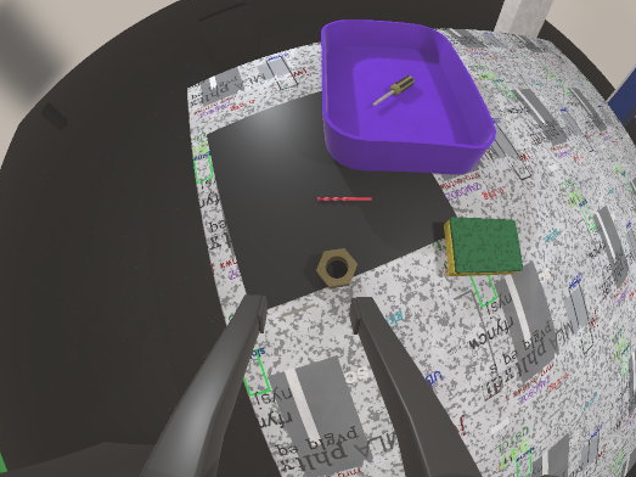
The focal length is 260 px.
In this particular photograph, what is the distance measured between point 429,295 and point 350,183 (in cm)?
16.7

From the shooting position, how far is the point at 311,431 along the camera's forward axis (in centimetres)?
23.8

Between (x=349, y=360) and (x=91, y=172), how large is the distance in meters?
2.030

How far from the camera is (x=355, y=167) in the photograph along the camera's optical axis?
0.327 meters

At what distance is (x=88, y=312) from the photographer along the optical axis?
1.002 m

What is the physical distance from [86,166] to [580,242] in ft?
8.033

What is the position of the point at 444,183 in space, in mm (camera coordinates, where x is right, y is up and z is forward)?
(170, 75, 319)

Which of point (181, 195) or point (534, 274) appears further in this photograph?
point (181, 195)

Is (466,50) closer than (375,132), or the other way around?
(375,132)

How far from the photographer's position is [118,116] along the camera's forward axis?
1.470m

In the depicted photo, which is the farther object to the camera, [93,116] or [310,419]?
[93,116]

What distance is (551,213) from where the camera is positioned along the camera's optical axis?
29.4cm

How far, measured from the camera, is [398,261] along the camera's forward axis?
292 mm

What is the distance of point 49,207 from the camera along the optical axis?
1287 millimetres

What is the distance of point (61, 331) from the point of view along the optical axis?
97.2 centimetres

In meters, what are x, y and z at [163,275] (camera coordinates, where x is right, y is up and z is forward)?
(-0.701, -0.166, 1.036)

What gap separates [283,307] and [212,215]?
0.508 feet

